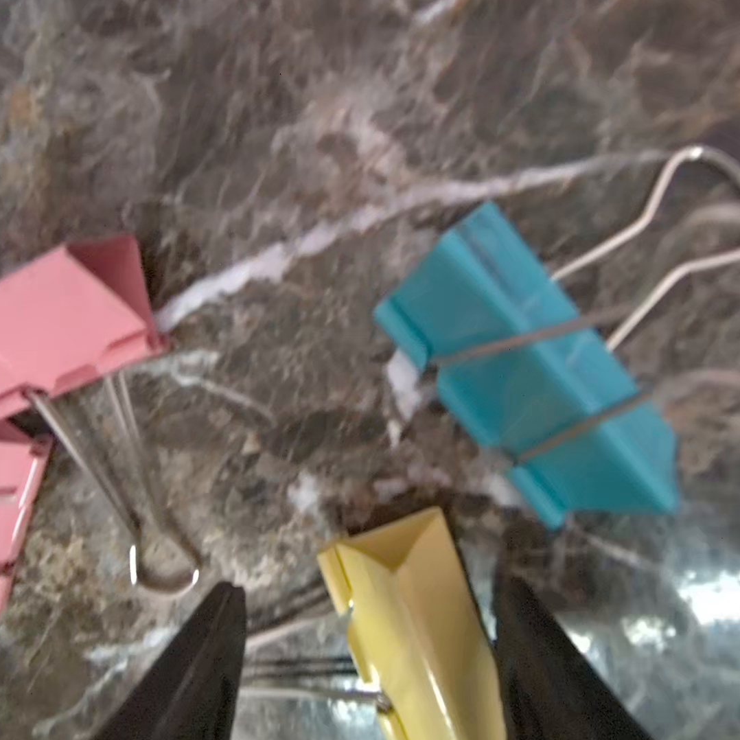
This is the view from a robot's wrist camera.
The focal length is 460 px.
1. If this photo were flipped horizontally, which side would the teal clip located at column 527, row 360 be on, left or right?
Left
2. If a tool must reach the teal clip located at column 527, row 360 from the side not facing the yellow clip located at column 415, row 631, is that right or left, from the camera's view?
Right
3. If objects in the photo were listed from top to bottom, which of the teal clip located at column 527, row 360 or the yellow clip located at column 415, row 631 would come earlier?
The teal clip
